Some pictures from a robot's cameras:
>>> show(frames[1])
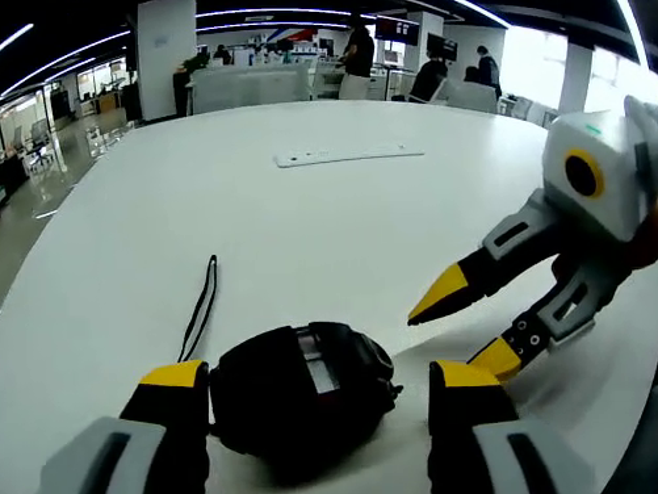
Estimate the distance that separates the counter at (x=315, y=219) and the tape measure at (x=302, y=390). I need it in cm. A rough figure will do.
24 cm.
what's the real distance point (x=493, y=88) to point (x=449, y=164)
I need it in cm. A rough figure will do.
136 cm.
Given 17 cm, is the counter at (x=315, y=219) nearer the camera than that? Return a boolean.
False
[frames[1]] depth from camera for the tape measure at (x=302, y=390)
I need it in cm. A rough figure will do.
9 cm.
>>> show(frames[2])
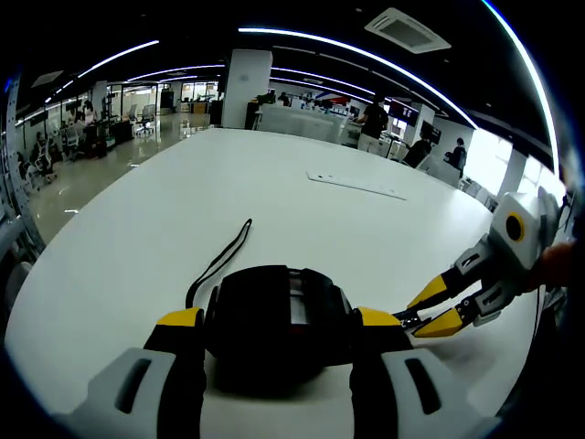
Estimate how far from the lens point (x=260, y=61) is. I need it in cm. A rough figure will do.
384 cm.
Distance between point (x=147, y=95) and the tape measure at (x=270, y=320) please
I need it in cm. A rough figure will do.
658 cm.
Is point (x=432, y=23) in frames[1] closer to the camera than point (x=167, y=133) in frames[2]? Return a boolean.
False
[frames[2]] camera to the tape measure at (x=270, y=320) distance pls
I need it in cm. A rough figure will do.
8 cm.
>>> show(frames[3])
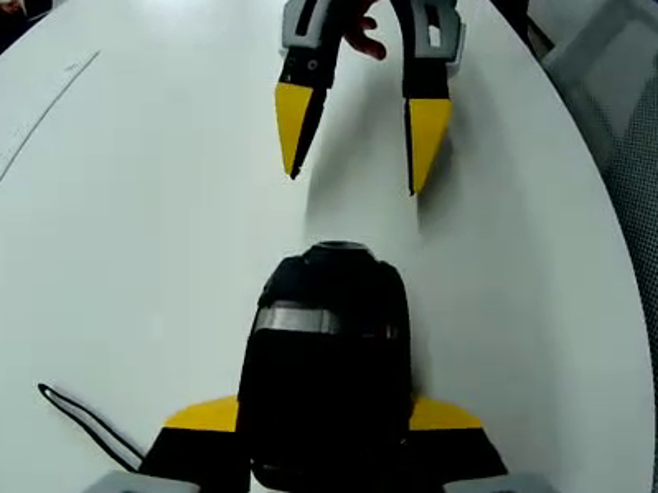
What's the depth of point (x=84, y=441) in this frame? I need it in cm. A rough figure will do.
13 cm.
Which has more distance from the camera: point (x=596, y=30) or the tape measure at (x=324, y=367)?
Point (x=596, y=30).
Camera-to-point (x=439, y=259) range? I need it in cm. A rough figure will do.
19 cm.
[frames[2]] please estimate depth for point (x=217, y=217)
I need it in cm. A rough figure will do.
26 cm.
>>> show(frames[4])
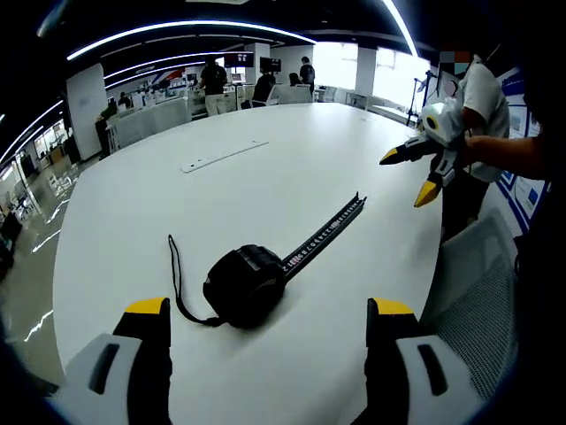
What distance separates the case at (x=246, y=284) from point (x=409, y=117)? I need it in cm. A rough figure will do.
355 cm.
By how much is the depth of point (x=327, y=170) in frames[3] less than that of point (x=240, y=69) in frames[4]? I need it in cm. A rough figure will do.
280 cm.
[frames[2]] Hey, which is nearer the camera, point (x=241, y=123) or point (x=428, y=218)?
Point (x=428, y=218).
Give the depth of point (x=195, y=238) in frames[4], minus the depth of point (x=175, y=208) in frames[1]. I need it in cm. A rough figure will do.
-5 cm.
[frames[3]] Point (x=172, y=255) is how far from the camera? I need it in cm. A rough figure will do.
19 cm.
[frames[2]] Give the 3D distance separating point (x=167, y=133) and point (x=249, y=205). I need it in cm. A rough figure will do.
471 cm.
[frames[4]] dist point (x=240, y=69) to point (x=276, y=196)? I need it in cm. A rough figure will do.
411 cm.
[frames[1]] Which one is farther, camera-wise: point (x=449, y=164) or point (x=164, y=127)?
Point (x=164, y=127).
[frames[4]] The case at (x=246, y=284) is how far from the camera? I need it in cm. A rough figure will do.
15 cm.
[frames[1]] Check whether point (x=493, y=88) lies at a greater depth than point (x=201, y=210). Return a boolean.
True
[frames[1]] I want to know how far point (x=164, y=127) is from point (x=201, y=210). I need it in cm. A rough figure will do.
61 cm.
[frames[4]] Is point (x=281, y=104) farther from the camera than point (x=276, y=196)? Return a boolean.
True
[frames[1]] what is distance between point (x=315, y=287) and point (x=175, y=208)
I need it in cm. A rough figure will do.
23 cm.
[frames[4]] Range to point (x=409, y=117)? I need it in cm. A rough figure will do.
226 cm.
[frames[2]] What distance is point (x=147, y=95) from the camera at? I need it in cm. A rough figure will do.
363 cm.
